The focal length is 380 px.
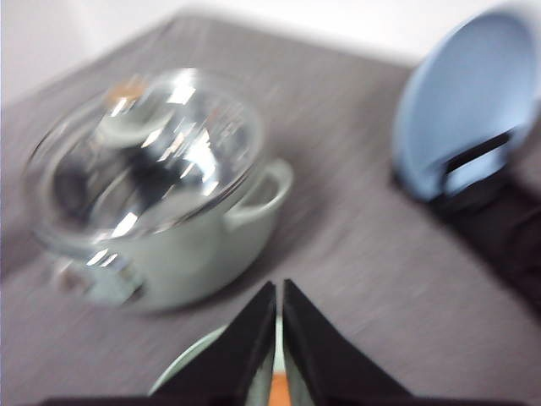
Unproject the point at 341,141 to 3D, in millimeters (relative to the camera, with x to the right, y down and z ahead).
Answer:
(96, -92, 583)

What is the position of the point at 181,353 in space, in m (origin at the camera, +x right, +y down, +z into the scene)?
(-0.096, 0.150, 0.382)

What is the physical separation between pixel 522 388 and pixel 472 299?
8.9 centimetres

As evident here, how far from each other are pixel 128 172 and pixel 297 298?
1.425 feet

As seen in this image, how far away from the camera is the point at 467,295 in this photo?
0.394 metres

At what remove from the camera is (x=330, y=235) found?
0.462 m

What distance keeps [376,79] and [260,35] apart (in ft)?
1.008

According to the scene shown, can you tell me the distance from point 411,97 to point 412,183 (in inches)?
3.90

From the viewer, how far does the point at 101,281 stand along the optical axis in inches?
13.56

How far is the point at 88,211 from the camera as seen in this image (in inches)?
17.67

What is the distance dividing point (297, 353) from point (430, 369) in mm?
317

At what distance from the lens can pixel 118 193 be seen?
0.482 m

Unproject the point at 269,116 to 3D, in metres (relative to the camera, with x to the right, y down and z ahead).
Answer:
(-0.015, -0.145, 0.646)

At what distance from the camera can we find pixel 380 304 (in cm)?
39.6

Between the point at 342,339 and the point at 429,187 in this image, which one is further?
the point at 429,187

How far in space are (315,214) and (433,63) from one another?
0.214 metres

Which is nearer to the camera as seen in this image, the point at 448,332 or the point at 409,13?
the point at 448,332

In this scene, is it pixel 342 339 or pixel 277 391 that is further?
pixel 277 391

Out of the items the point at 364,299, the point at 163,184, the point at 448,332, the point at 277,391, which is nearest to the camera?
the point at 277,391

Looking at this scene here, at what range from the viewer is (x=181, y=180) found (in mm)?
508

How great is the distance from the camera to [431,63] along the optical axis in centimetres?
37.6

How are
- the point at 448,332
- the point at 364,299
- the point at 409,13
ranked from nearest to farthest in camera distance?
the point at 448,332, the point at 364,299, the point at 409,13

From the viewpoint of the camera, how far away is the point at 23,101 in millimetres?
754
